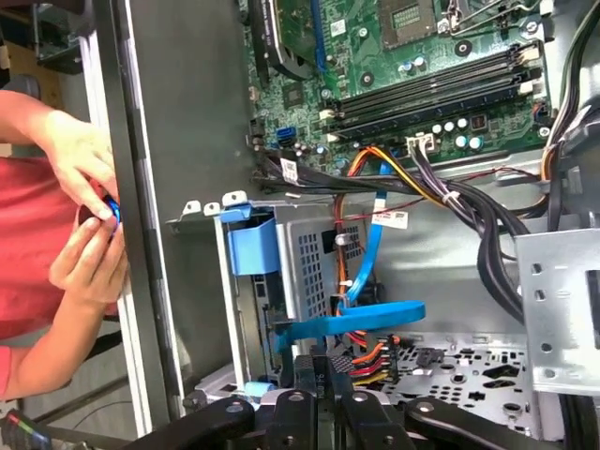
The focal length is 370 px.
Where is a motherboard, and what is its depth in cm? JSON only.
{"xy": [442, 77], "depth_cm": 27.7}
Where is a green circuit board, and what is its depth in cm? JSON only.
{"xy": [366, 46], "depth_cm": 30.9}
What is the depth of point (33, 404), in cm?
186.4
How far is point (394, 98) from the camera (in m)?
0.295
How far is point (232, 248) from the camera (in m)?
0.214
